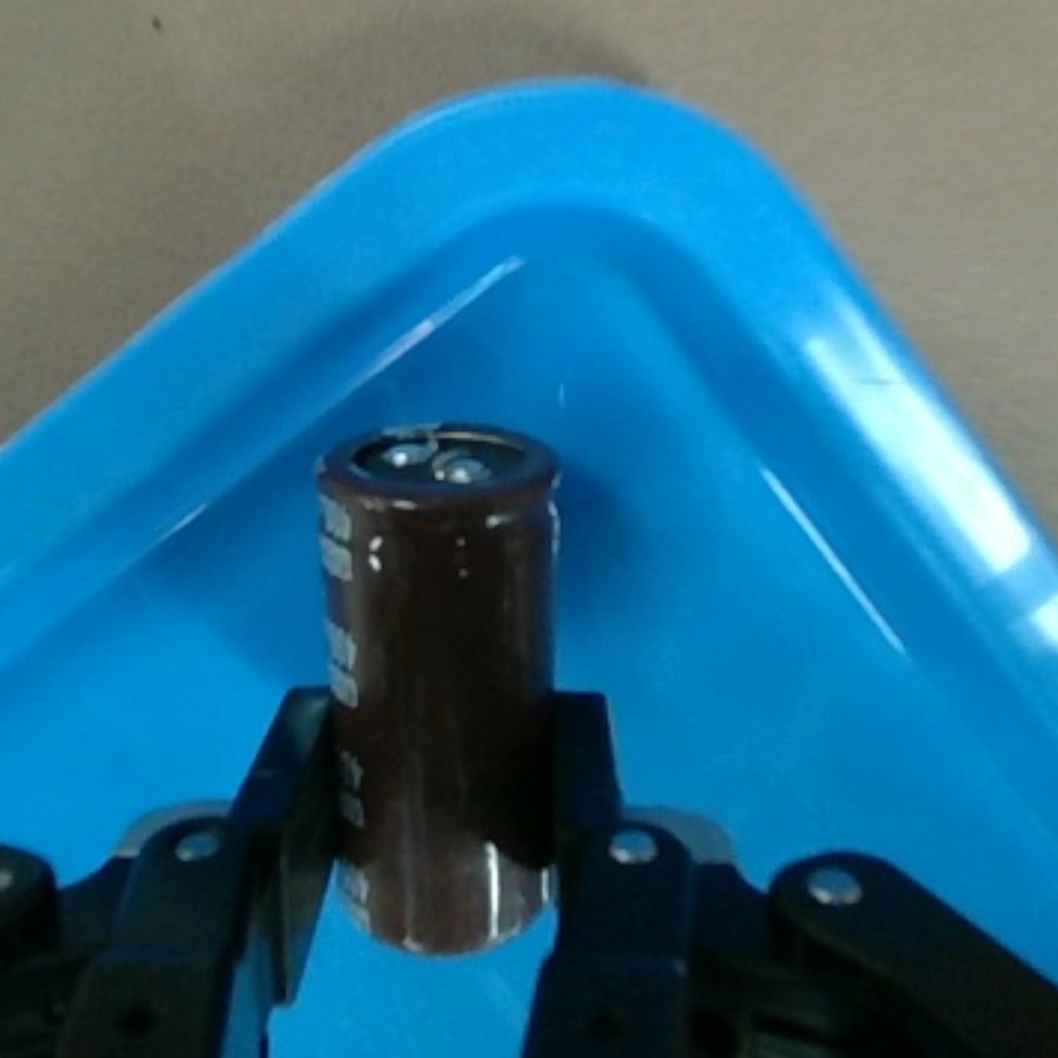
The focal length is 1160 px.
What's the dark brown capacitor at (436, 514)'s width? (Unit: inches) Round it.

Roughly 1 inch.

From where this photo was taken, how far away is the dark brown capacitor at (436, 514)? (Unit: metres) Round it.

Estimated at 0.14 metres.

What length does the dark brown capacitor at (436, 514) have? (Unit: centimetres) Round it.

Maybe 7 centimetres.

